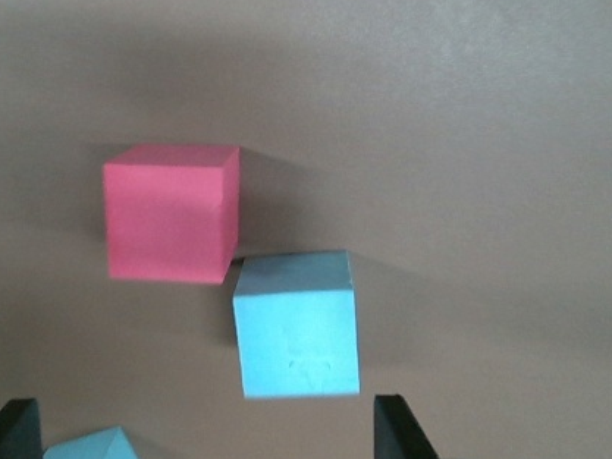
Input: Width across the light blue block at (292,298), please. Answer in inches. Answer in JSON.
Output: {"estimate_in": 2.4}
Input: Let me know the depth of the red block at (172,195). Answer in inches. Answer in JSON.
Output: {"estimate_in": 11.1}
Input: camera to the light blue block at (292,298) distance pls
Answer in inches. Answer in JSON.
Output: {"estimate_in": 11.4}
